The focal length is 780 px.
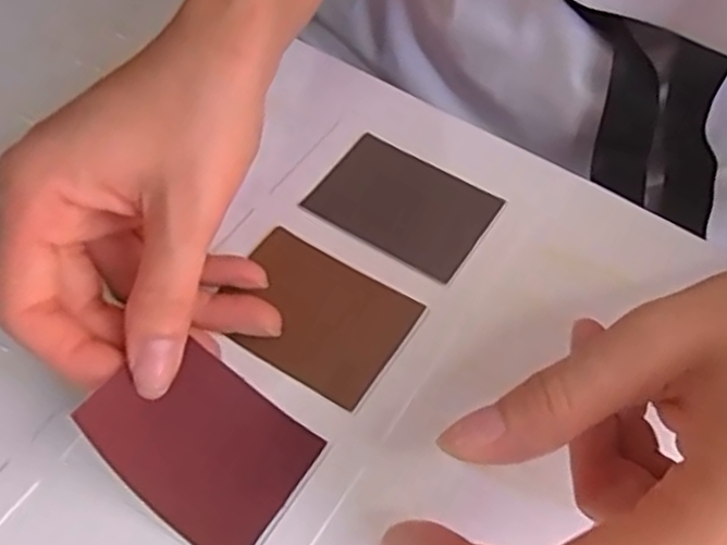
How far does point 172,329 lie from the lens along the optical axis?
0.816ft

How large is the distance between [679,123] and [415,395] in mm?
164

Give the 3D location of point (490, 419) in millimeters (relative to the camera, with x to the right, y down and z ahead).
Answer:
(33, 37, 200)

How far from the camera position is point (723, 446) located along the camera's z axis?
0.16 m

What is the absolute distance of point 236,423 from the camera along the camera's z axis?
25.5cm

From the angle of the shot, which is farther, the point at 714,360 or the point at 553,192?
the point at 553,192

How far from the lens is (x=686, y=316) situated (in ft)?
0.61

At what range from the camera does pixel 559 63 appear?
32.1 centimetres

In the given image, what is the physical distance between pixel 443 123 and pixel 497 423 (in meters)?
0.18

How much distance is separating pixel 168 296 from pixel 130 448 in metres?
0.05

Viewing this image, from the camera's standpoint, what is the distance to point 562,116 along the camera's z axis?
13.06 inches

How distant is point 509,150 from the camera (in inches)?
13.06

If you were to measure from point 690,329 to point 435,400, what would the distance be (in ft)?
0.34

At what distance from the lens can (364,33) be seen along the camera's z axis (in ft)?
1.31

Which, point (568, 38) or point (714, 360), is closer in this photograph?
point (714, 360)

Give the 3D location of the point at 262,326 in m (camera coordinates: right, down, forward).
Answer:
(-0.033, 0.018, 0.273)

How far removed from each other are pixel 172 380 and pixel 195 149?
74 millimetres

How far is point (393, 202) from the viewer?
12.05 inches

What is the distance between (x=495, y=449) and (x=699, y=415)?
4.9 centimetres

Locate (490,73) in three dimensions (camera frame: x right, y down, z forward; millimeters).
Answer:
(59, -92, 346)
